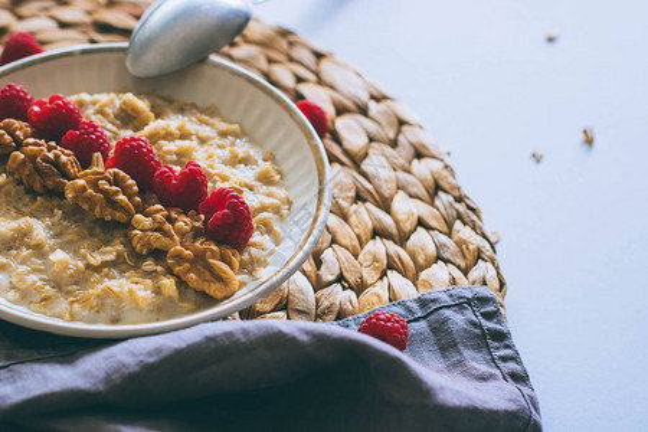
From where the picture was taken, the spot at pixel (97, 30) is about 20.8 inches away.
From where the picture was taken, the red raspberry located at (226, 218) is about 15.9 inches away.
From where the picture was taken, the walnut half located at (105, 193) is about 16.0 inches away.
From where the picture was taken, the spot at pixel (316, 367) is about 15.1 inches away.
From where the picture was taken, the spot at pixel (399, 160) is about 19.4 inches away.
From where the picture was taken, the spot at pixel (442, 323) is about 16.7 inches away.
